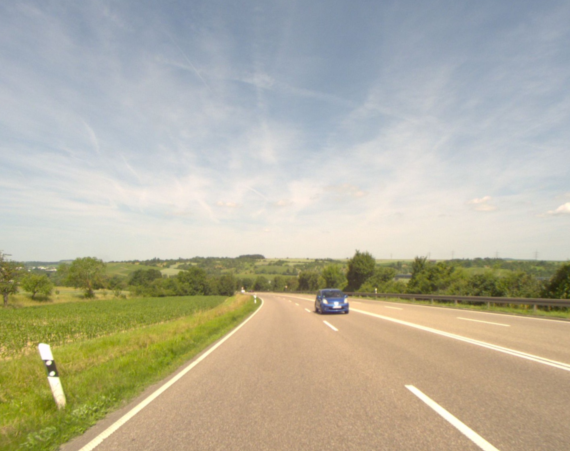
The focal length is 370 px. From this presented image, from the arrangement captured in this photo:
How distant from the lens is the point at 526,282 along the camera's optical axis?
22865mm

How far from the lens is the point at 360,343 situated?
33.8 ft

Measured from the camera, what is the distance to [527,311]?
20.5 metres

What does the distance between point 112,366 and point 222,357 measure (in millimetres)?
2752

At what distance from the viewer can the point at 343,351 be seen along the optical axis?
30.6 feet

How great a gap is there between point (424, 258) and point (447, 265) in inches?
210

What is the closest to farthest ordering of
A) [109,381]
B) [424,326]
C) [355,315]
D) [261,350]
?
1. [109,381]
2. [261,350]
3. [424,326]
4. [355,315]

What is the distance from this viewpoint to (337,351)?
915 cm

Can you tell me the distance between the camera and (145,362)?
27.0 ft

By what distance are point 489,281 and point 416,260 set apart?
1435 centimetres

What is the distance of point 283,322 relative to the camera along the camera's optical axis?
1813 centimetres

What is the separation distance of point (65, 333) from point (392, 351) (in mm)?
14230

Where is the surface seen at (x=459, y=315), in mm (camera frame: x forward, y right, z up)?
(19652, 9673, -4948)

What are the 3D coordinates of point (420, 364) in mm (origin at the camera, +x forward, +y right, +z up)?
(7351, 2901, -2936)

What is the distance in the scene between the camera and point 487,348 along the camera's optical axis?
9045 mm

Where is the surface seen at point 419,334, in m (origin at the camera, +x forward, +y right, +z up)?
(12.04, 4.64, -3.70)

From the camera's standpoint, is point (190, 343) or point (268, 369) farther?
point (190, 343)

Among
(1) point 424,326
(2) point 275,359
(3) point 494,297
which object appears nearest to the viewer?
(2) point 275,359

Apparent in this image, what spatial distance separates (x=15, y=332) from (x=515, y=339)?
21.0 m

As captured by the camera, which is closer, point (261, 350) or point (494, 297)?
point (261, 350)

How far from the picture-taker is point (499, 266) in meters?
26.4

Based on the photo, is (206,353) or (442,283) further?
(442,283)

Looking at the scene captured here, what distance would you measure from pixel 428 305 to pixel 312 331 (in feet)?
59.9
